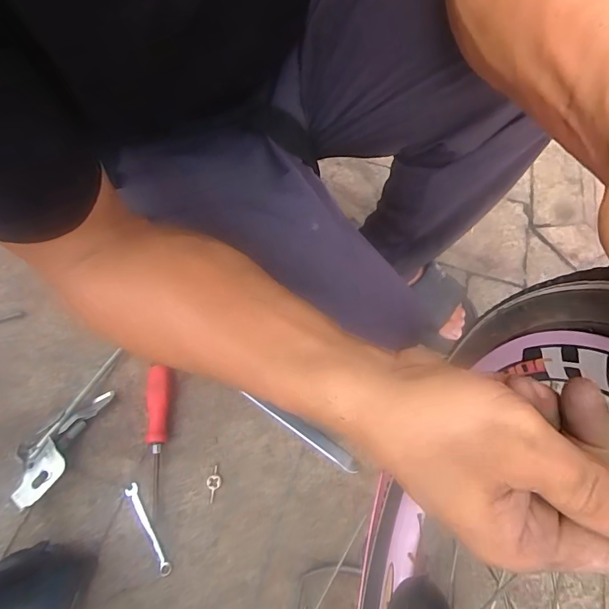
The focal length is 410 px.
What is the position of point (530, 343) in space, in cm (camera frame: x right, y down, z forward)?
(14.4, 2.5, 26.2)

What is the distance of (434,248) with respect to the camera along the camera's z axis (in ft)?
1.669

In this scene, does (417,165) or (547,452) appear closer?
(547,452)

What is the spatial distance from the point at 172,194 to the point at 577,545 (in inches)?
12.91

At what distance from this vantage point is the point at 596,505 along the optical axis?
0.467ft

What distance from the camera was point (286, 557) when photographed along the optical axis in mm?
489

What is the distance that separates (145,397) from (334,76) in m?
0.467

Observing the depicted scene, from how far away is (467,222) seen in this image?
46.4 cm

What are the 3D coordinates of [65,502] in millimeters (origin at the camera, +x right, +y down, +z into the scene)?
(-286, 236, 491)

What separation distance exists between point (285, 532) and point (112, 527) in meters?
0.207

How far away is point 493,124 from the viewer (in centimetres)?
33.3

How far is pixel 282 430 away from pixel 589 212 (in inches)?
27.86

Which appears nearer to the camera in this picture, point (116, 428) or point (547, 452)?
point (547, 452)

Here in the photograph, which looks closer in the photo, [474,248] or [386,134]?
[386,134]

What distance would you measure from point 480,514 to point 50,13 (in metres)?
0.259

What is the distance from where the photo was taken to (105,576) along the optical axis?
1.528ft

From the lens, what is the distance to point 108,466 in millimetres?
518

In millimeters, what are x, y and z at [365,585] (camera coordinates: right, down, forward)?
(62, 287, 419)

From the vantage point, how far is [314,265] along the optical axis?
34.6 centimetres

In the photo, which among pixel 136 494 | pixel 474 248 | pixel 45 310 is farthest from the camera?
pixel 474 248

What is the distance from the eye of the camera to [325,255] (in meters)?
0.354

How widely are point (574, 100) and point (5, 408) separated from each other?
0.669 metres

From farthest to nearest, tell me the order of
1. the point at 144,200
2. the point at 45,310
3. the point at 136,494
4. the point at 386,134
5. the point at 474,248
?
the point at 474,248 → the point at 45,310 → the point at 136,494 → the point at 386,134 → the point at 144,200
